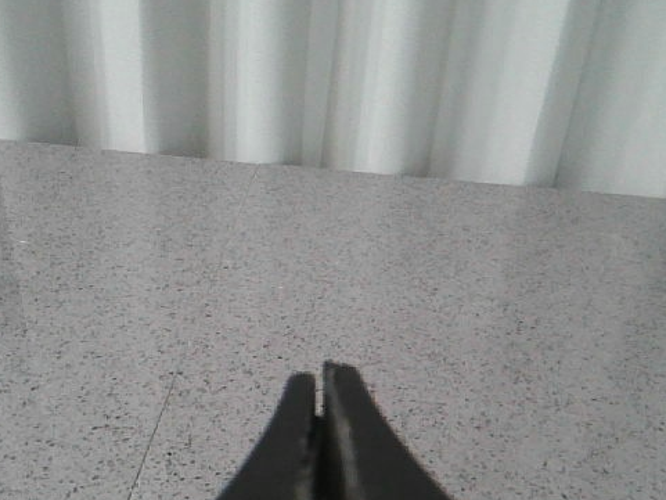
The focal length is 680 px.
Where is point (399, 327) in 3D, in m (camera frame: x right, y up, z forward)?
(0.046, -0.054, 0.475)

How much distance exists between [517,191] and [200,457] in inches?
17.94

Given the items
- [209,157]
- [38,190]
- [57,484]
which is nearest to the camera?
[57,484]

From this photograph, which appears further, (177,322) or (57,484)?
(177,322)

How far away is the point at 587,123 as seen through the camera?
2.348ft

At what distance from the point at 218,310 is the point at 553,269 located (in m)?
0.277

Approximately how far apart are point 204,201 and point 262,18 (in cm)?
18.2

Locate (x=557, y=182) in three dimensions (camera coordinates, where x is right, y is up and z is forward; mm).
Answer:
(244, 74, 752)

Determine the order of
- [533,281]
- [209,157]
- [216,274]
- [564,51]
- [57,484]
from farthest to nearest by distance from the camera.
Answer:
[209,157] → [564,51] → [533,281] → [216,274] → [57,484]

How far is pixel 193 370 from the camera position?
417 mm

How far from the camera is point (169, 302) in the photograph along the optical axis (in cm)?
47.6

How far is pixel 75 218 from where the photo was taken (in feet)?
1.859

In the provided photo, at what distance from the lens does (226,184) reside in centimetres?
65.0

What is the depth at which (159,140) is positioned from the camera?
69.6 cm

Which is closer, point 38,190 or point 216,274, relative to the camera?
point 216,274

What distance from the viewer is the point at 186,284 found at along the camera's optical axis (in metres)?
0.496

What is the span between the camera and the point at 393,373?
432 millimetres

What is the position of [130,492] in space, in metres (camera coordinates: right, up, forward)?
(-0.099, -0.119, 0.337)

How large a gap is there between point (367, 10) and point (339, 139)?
0.438ft

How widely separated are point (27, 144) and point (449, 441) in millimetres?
528

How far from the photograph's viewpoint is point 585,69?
0.685 metres

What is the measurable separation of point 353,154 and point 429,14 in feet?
0.516

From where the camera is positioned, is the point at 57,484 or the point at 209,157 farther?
the point at 209,157
